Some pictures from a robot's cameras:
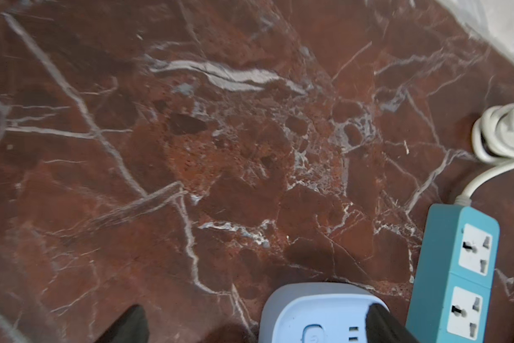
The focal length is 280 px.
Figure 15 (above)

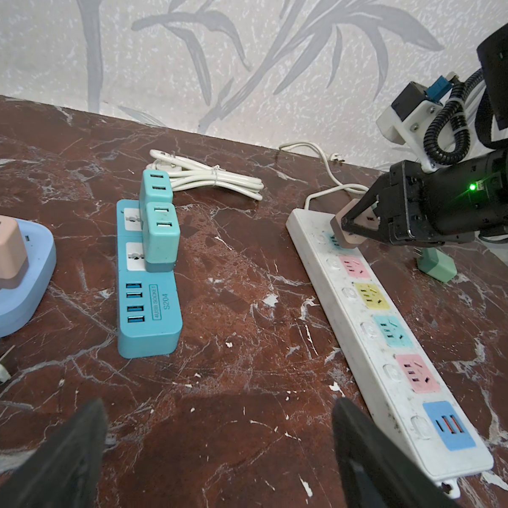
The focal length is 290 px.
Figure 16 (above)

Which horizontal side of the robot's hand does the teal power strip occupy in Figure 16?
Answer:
left
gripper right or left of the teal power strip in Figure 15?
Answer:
left
